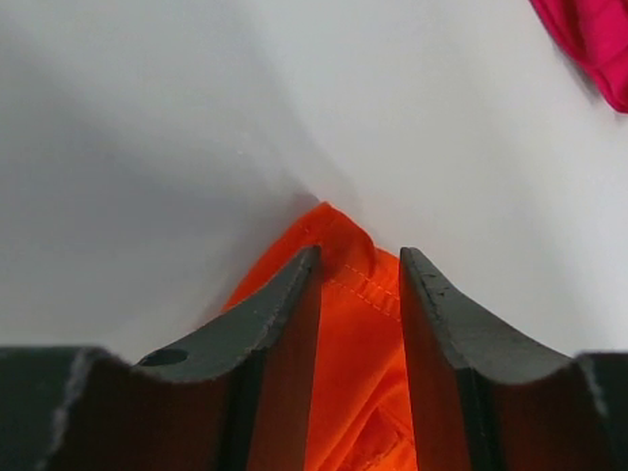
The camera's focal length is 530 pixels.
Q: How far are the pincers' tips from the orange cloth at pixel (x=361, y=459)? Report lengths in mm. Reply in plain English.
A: 78 mm from the fingertips.
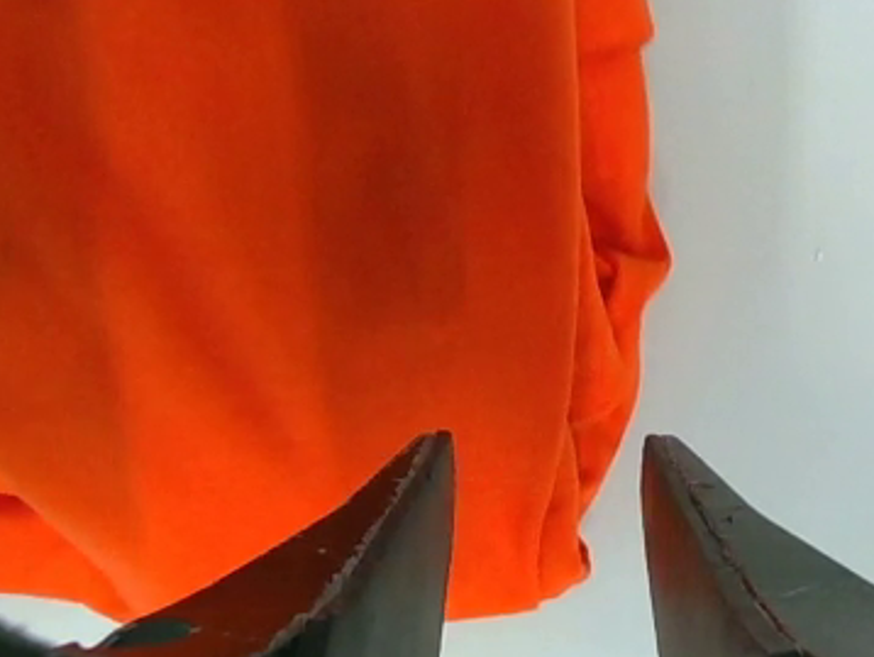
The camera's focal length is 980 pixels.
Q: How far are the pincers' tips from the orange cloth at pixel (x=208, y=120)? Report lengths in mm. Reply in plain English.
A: 79 mm from the fingertips.
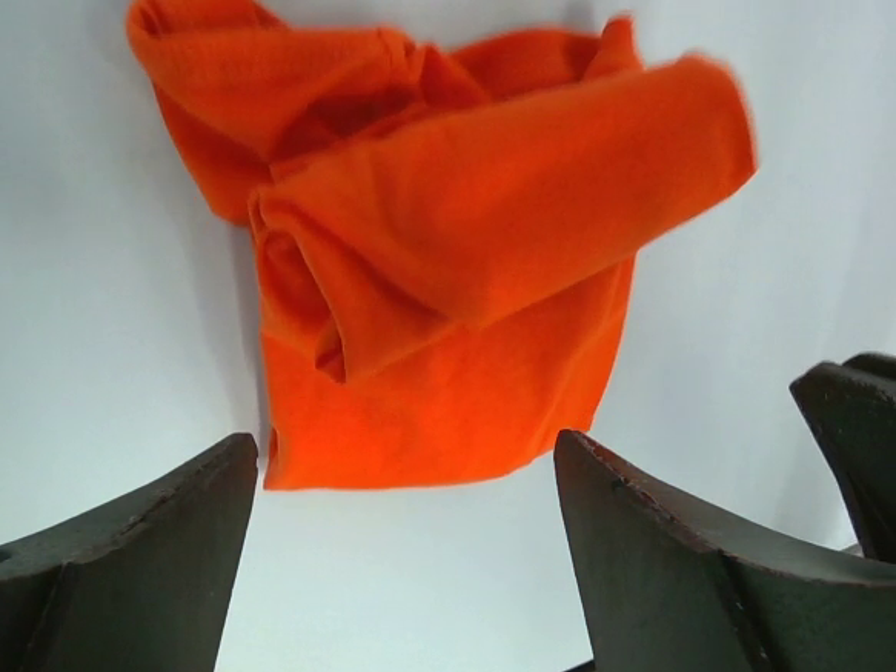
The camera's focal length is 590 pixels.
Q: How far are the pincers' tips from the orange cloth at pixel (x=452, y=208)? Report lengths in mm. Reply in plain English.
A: 64 mm from the fingertips.
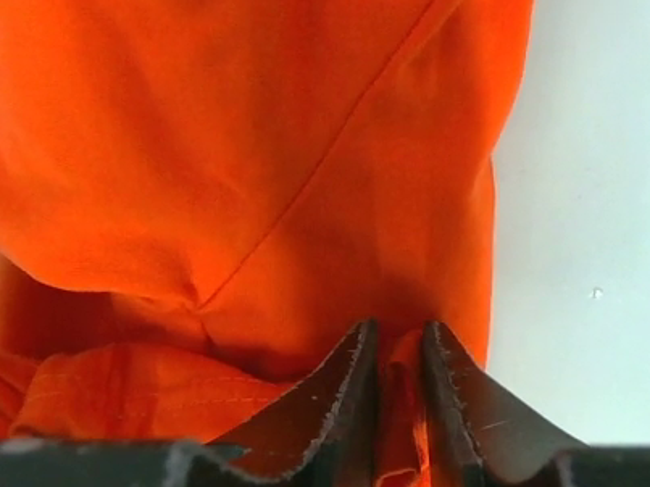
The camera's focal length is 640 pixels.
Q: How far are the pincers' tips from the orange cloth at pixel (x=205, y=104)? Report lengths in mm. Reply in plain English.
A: 64 mm from the fingertips.
